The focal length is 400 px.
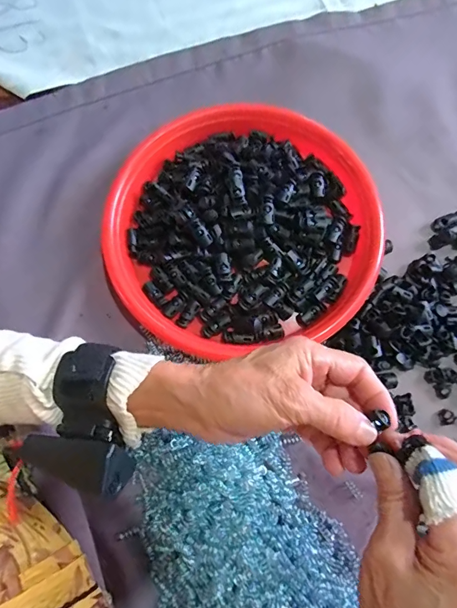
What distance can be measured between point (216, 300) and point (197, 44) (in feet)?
0.99

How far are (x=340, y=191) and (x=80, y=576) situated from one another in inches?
15.12

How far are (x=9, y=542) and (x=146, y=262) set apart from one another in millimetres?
244

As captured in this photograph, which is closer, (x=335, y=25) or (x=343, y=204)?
(x=343, y=204)

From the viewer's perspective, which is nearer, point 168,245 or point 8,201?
point 168,245

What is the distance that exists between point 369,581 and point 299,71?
0.47m

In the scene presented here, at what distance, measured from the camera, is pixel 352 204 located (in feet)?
1.32

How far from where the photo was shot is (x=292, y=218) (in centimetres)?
38.3

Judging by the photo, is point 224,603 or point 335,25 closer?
point 224,603

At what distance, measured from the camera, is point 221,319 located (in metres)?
0.37

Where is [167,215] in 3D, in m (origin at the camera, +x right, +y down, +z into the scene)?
(-0.058, -0.084, 0.386)

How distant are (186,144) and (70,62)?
0.610 ft

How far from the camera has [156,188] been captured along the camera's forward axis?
39.9 centimetres

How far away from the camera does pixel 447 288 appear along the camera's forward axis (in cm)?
37.9

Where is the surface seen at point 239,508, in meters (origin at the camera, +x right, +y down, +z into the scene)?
(0.009, 0.162, 0.314)

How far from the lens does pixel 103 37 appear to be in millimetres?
474

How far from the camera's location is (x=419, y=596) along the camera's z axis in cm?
18.5

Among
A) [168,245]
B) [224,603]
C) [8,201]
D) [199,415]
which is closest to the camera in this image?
[199,415]

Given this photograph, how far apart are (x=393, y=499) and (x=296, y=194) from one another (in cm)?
27.3

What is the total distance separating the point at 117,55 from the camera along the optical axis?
1.514 ft

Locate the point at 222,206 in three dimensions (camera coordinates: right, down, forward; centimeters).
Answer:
(-0.6, -9.3, 38.5)

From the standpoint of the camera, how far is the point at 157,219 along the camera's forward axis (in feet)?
1.27

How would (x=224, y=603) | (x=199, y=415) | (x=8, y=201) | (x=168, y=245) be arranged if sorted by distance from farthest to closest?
(x=8, y=201) → (x=168, y=245) → (x=224, y=603) → (x=199, y=415)
